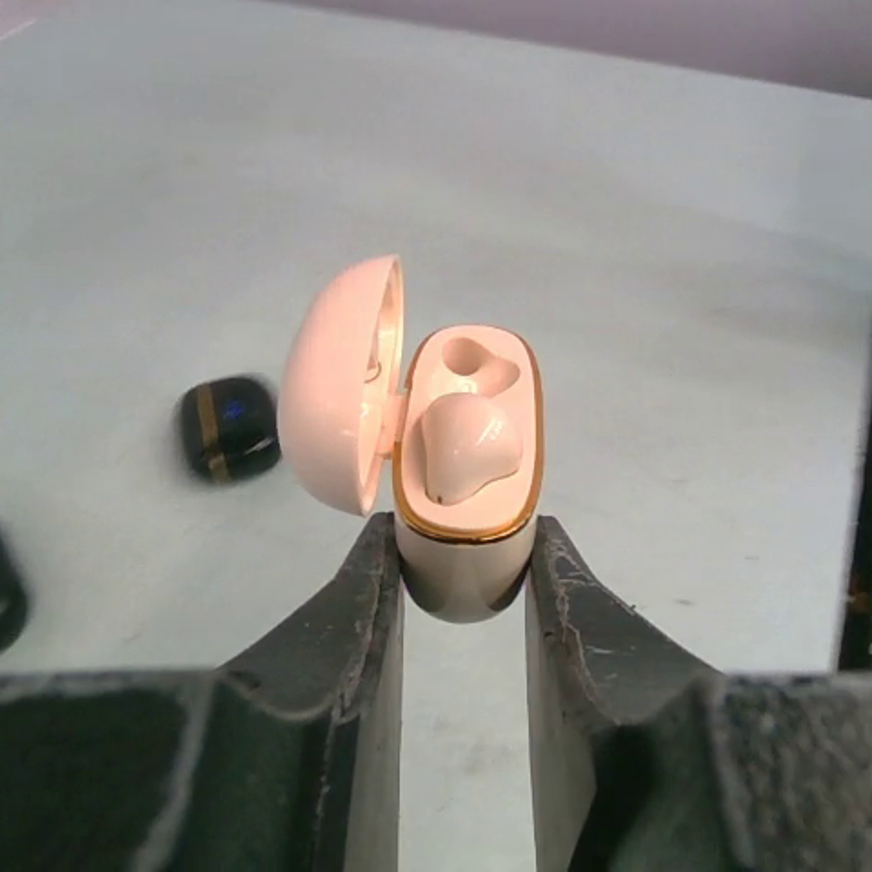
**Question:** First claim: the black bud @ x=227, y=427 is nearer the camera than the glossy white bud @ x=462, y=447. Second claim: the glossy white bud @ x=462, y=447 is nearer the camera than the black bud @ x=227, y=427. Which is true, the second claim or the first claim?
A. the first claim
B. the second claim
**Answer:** B

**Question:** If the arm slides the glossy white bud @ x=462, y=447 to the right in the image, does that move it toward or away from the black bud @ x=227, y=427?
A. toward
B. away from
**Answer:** B

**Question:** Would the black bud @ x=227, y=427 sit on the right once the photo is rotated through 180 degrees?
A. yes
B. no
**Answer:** A

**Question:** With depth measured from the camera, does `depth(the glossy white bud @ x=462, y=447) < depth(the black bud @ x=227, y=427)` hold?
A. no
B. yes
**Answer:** B

